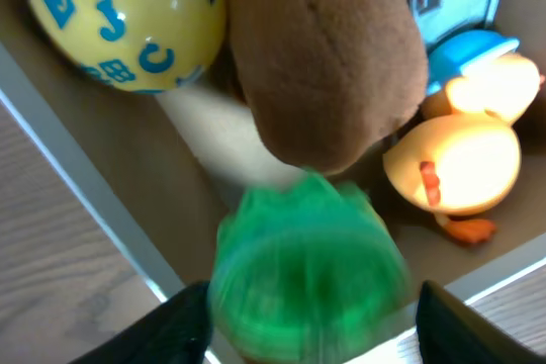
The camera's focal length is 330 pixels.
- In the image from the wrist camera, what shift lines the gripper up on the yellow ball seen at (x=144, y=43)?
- left: 5.3 cm; up: 6.6 cm
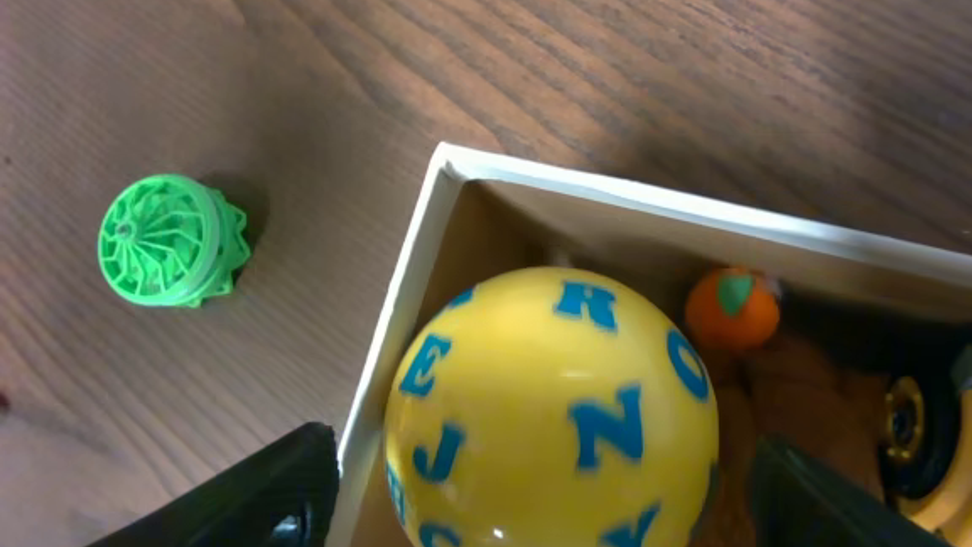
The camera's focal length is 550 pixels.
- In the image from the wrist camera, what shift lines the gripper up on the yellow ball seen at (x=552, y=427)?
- right: 0.3 cm; up: 1.5 cm
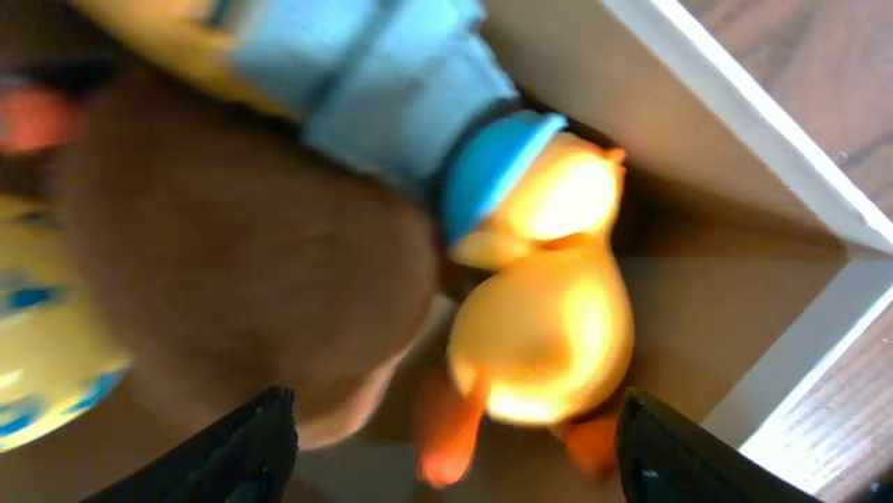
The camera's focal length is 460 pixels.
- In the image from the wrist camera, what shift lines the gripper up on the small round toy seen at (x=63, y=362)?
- left: 9.2 cm; up: 0.1 cm
